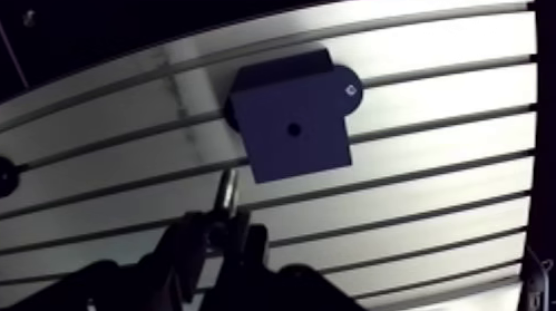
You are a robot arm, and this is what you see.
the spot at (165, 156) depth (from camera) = 39.3 cm.
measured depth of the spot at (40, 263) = 46.3 cm.
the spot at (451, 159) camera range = 38.9 cm.
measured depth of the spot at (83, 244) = 44.6 cm.
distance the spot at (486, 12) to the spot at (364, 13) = 11.1 cm.
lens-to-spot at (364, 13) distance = 33.1 cm.
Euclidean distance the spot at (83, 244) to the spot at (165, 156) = 16.3 cm.
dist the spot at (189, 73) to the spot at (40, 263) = 31.8 cm.
